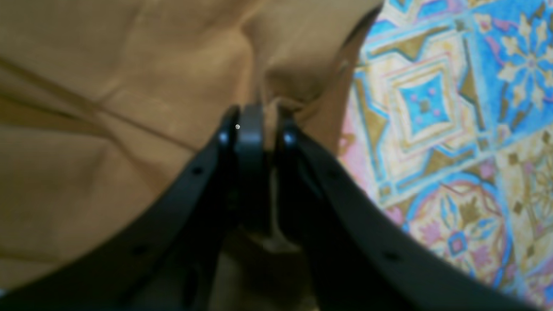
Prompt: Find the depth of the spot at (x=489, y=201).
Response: 19.2 centimetres

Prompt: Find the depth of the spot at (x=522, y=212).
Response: 20.2 centimetres

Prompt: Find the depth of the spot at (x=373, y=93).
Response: 16.1 centimetres

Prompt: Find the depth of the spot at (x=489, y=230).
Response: 19.3 centimetres

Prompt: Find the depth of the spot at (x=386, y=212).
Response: 16.8 centimetres

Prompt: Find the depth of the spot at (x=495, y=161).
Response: 19.2 centimetres

